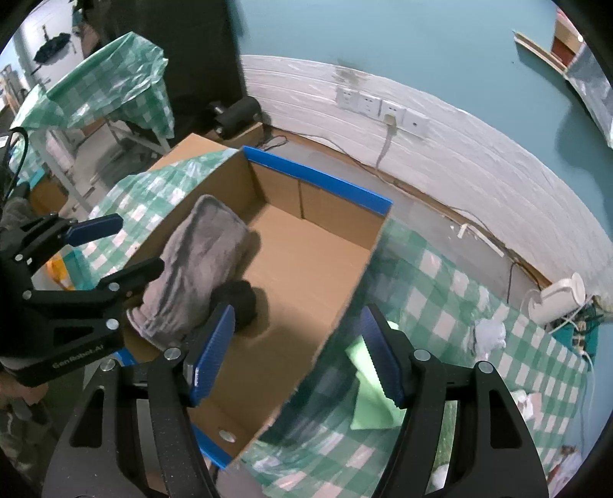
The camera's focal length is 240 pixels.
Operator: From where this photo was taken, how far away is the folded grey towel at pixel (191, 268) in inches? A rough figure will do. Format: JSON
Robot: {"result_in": 11}
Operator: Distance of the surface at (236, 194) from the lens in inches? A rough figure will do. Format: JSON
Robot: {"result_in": 14}
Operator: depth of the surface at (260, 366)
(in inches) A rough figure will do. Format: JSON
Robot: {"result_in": 10}
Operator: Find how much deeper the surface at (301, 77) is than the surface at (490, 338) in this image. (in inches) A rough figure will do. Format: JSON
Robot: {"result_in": 21}
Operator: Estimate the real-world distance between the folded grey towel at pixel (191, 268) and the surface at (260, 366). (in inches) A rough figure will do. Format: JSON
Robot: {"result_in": 6}
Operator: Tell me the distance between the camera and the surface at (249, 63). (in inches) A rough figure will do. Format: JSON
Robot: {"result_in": 31}
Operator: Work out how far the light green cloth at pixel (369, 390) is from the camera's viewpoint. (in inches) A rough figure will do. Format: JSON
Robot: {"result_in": 9}
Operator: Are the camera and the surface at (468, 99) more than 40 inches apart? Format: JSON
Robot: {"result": false}
